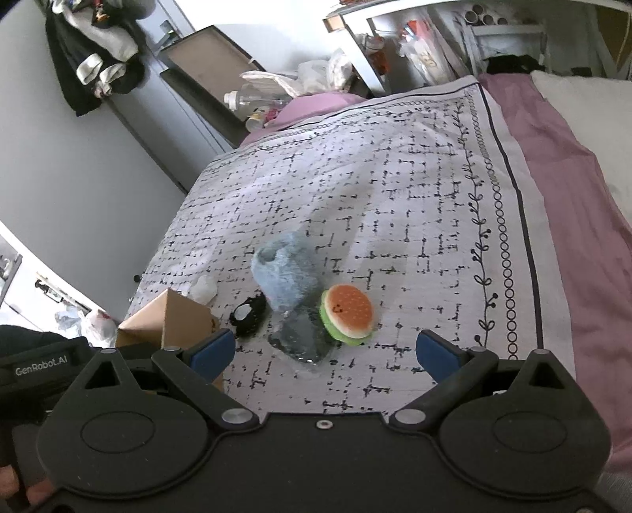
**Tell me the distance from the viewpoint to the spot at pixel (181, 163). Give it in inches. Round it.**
61 in

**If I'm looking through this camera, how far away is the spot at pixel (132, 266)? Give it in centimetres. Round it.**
139 cm

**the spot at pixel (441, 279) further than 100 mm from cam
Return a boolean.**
true

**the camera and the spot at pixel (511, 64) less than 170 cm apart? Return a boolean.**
true

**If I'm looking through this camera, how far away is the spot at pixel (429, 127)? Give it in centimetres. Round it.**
44 cm

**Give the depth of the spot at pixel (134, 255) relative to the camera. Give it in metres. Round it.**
1.40 m

